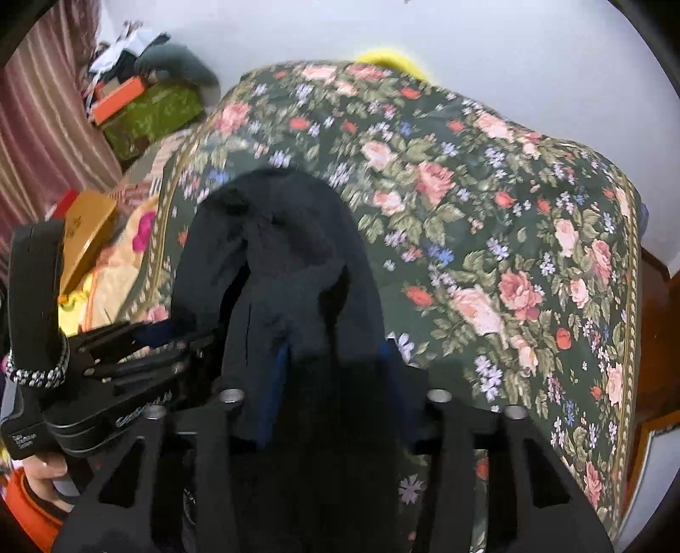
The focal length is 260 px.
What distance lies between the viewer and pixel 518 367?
0.481 feet

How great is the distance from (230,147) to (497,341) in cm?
32.9

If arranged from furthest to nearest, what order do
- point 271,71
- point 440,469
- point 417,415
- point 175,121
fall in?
point 175,121 → point 271,71 → point 417,415 → point 440,469

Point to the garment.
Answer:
(289,264)

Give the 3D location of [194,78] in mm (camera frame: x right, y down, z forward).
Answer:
(-695, -1032, 896)

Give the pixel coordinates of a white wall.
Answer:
(468, 47)

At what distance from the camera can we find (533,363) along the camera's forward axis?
15.5 cm

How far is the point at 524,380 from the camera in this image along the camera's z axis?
5.55 inches

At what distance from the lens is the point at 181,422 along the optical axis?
0.061 m

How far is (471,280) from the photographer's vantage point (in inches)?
8.18

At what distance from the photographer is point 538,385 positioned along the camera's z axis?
0.144 meters

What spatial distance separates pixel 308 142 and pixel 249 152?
6.9 centimetres

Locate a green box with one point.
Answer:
(149, 115)

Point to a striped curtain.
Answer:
(38, 128)

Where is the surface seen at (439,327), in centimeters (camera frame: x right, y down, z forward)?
(6.8, 2.9, 15.3)

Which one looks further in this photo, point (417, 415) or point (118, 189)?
point (118, 189)

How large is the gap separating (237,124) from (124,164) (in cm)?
145.9

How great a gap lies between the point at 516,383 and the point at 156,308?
1.178 feet

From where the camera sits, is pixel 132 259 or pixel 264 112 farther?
pixel 132 259

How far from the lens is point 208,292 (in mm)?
174

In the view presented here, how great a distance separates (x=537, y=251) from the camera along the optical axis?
226mm
